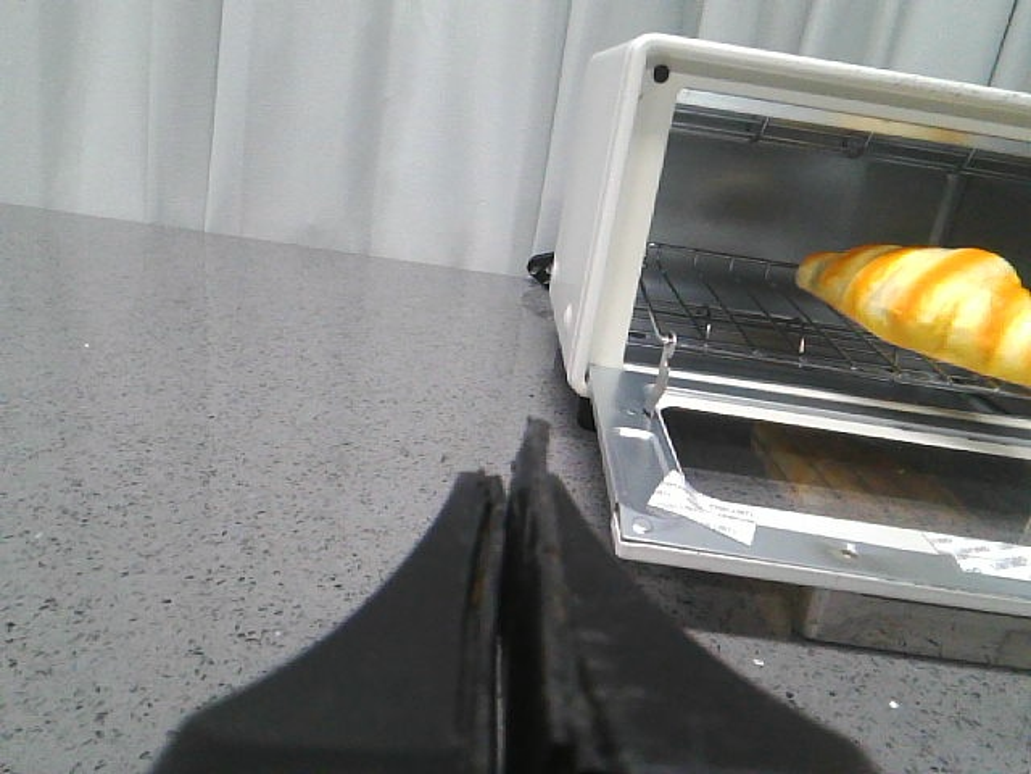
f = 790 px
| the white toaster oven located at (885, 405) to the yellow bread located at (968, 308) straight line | 7.3 cm |
